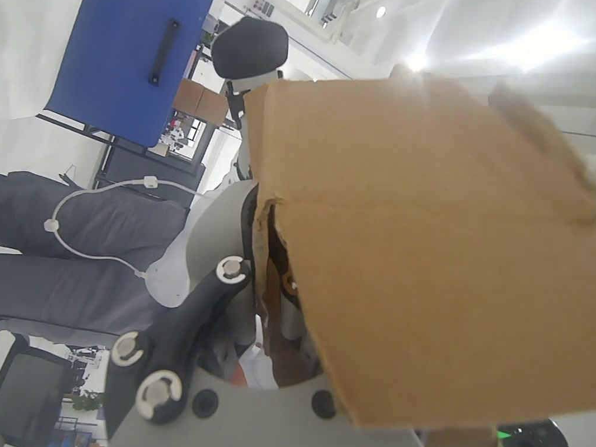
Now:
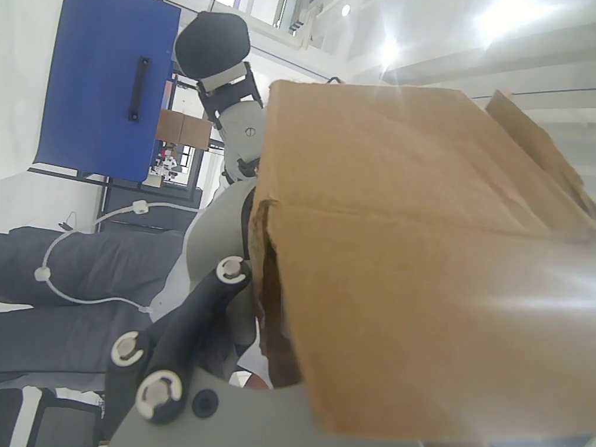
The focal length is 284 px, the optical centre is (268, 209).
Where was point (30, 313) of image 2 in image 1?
[16, 258]
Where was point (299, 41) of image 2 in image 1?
[329, 34]
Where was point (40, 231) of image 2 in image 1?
[39, 178]
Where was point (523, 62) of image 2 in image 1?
[546, 98]
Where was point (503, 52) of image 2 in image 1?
[528, 84]
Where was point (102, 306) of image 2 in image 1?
[95, 262]
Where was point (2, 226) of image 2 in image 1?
[1, 167]
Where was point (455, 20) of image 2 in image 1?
[488, 43]
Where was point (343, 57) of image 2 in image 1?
[370, 60]
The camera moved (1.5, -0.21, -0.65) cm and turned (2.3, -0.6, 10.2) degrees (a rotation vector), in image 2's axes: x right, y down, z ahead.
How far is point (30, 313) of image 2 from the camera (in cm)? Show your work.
In image 1: (16, 258)
Lens distortion: too large to triangulate
Depth by eye: about 70.8 cm
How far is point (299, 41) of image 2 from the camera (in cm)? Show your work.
In image 1: (329, 34)
Lens distortion: small
With the camera's turn undone = (329, 34) rotated by (-2.3, 0.6, -10.2) degrees = (300, 41)
Disparity in x = 300 - 299 = 1 px, too small to triangulate
Depth by eye: about 620.4 cm
